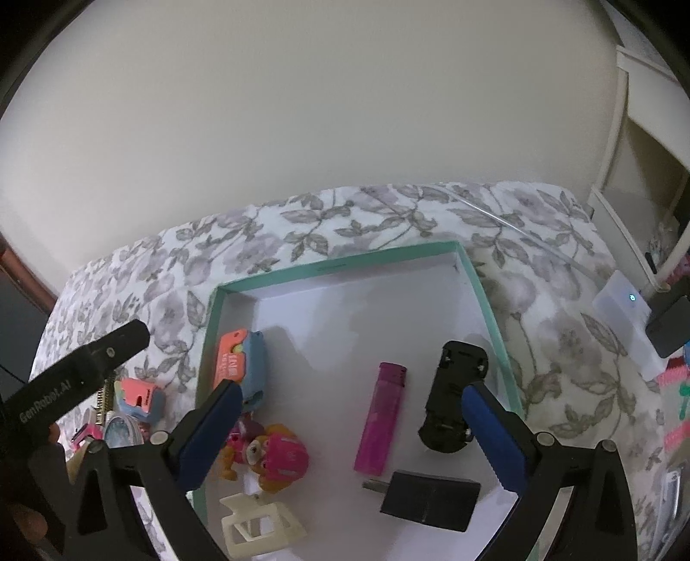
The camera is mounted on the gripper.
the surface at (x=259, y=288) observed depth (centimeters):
24.7
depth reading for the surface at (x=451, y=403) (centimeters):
15.0
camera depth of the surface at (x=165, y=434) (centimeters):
6.3
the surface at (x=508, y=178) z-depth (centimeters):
30.6
